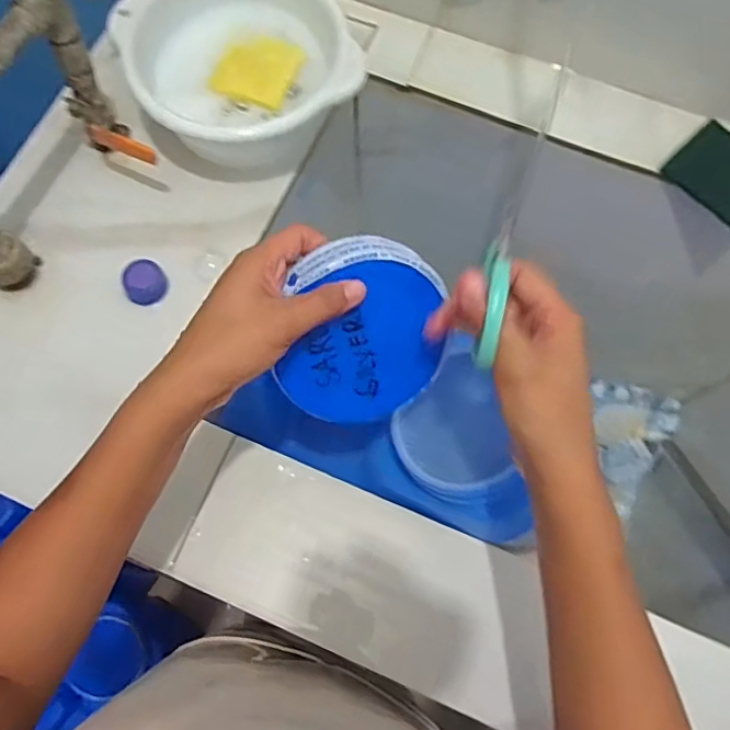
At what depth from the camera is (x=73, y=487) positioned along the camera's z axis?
0.327m

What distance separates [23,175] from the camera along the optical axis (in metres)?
0.612

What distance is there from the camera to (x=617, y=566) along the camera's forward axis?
1.056 ft

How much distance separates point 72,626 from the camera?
13.17 inches

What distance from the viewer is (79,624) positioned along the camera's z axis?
339mm

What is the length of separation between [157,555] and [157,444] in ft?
0.629

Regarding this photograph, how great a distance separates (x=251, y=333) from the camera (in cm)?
33.7

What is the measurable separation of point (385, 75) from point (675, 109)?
0.295 metres

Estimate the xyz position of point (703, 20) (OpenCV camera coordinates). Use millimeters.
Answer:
(295, -300, 603)

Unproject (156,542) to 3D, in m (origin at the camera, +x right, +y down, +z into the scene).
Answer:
(-0.173, 0.147, 0.478)

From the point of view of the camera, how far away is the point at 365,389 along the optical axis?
1.350ft

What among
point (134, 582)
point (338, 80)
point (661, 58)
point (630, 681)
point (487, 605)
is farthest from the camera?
point (134, 582)

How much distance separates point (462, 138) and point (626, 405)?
496mm

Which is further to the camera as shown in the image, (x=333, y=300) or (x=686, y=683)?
(x=686, y=683)

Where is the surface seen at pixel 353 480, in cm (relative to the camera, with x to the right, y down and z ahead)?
(-1.2, 10.5, 53.3)

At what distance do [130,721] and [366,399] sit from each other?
0.775 ft

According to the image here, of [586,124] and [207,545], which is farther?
[586,124]

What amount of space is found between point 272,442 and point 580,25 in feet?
1.656

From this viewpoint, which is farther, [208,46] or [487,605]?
[208,46]

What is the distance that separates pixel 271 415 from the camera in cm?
52.7

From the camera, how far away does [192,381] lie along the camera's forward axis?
1.076 ft

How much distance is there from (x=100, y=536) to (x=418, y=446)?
246mm

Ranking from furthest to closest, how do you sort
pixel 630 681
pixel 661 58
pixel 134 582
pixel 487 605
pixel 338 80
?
pixel 134 582 > pixel 661 58 > pixel 338 80 > pixel 487 605 > pixel 630 681
